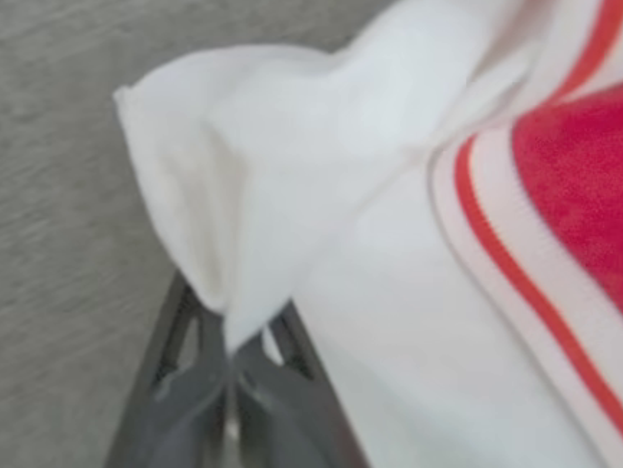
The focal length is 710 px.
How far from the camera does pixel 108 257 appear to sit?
0.360 feet

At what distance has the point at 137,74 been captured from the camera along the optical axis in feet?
0.37

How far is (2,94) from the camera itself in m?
0.11

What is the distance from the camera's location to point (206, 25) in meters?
0.12

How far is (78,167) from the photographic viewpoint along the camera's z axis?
0.358ft

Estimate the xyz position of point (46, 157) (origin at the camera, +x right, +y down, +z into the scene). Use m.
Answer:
(-0.042, -0.012, 0.108)

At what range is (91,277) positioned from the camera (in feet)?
0.36

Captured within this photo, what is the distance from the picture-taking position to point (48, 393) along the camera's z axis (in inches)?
4.21

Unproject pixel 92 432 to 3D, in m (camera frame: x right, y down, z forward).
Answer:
(-0.034, 0.031, 0.109)

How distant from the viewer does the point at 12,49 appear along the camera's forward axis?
4.24 inches

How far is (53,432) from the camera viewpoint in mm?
107
